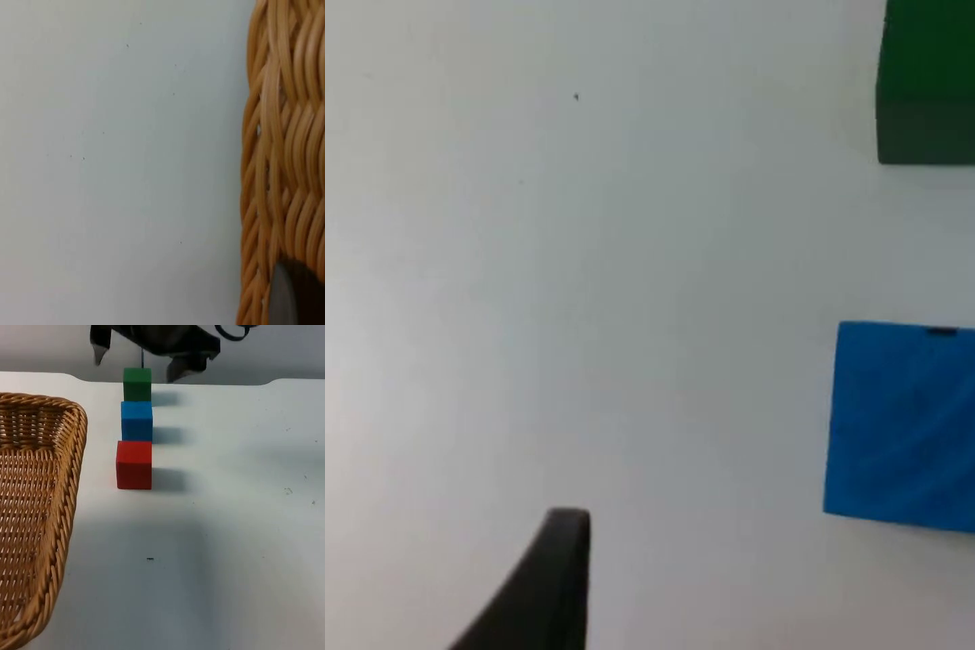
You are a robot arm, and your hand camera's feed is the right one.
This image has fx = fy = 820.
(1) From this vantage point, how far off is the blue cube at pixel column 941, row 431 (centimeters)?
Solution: Seen from the camera, the blue cube at pixel column 941, row 431 lies at a depth of 20.0 centimeters.
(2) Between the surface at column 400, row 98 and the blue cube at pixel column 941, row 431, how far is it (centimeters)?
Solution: The blue cube at pixel column 941, row 431 and the surface at column 400, row 98 sit about 25.7 centimeters from each other.
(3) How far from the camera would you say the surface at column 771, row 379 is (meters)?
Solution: The camera sees the surface at column 771, row 379 at a depth of 0.273 meters.
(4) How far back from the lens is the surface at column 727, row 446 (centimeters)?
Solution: The surface at column 727, row 446 is at a depth of 27.1 centimeters.
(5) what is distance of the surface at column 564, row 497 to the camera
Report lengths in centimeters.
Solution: The distance from the camera to the surface at column 564, row 497 is 28.3 centimeters.
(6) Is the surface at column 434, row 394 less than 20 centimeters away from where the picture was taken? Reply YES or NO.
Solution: NO
